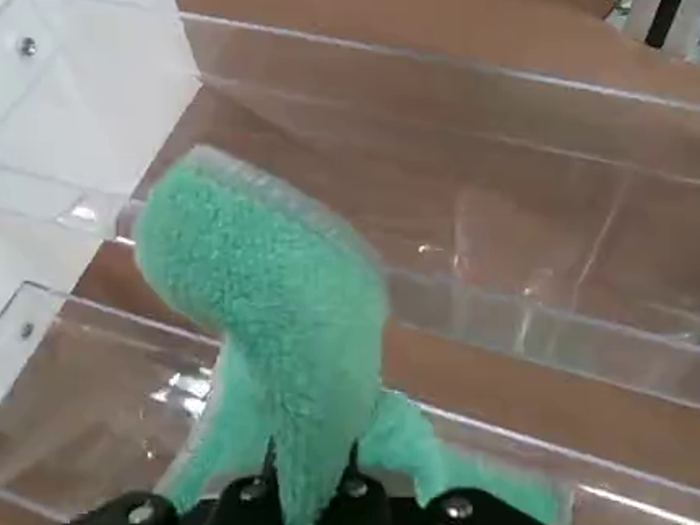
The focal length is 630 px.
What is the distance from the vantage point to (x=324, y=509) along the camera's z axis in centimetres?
11.7

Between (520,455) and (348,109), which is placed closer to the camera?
(520,455)

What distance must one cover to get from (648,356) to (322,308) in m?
0.144

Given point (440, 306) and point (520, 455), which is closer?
point (440, 306)

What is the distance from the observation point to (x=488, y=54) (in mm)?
363

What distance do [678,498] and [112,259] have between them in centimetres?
26.7

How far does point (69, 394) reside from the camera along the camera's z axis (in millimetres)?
280

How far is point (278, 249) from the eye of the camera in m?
0.124

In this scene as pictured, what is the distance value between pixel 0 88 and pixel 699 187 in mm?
317

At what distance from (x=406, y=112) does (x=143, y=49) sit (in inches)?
5.61

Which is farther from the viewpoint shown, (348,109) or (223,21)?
(223,21)

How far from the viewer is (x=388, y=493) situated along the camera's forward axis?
111mm

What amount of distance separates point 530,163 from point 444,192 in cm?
4.9

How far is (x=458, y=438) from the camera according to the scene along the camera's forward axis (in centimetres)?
25.9

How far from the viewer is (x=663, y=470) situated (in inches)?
9.70

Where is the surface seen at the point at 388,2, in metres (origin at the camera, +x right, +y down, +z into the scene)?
(0.025, -0.167, 0.392)

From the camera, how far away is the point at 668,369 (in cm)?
22.1

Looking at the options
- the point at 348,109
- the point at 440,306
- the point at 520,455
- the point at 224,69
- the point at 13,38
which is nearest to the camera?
the point at 440,306

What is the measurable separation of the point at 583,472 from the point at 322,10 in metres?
0.304

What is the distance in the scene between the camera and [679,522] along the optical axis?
23.7 centimetres

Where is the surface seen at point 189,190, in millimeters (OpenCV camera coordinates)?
(-33, -15, 127)

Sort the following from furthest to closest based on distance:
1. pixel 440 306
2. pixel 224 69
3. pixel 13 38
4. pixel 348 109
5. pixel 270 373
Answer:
pixel 224 69 > pixel 348 109 > pixel 13 38 > pixel 440 306 > pixel 270 373

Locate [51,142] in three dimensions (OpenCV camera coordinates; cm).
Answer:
(-12.5, -5.1, 26.1)
